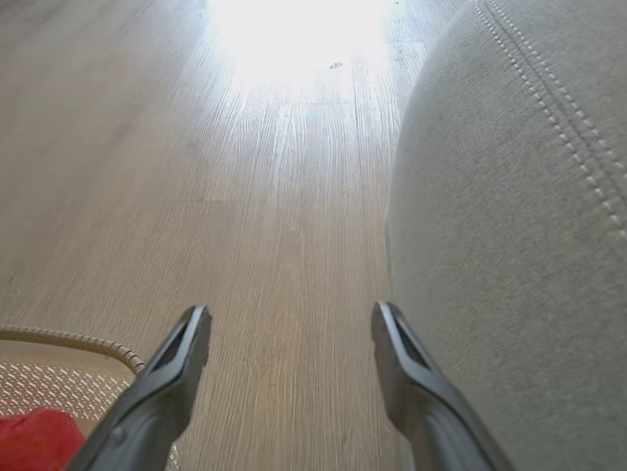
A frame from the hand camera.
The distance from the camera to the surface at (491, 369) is 17 cm.
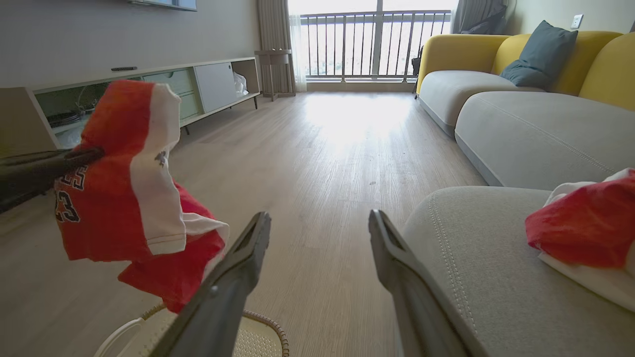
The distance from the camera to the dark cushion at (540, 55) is 128 cm.
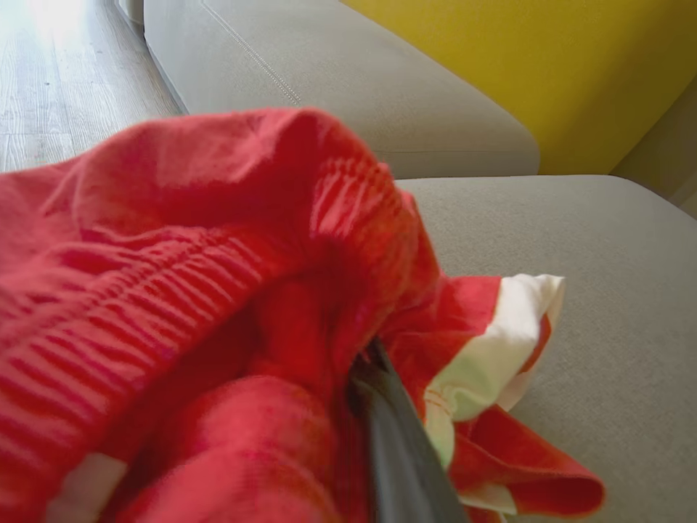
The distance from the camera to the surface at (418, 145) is 51 cm.
